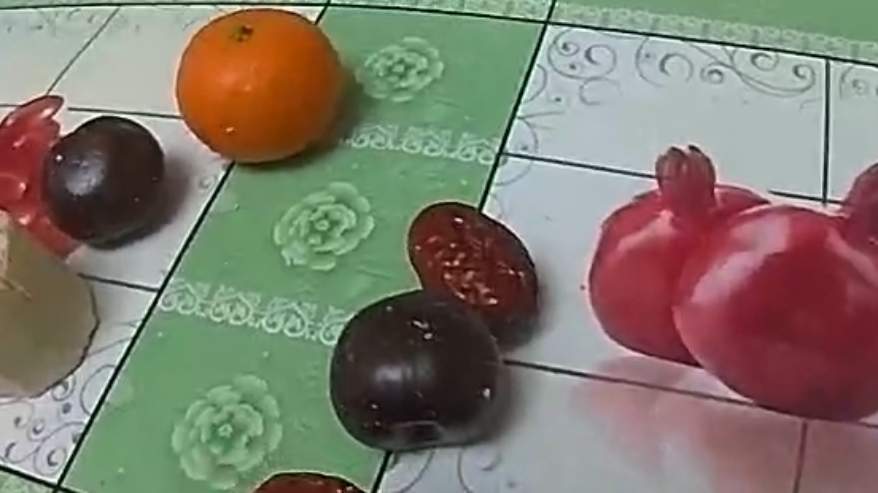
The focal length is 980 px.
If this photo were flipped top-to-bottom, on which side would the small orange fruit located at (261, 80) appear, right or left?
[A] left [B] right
[A]
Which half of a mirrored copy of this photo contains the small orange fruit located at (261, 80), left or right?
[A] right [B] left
[A]
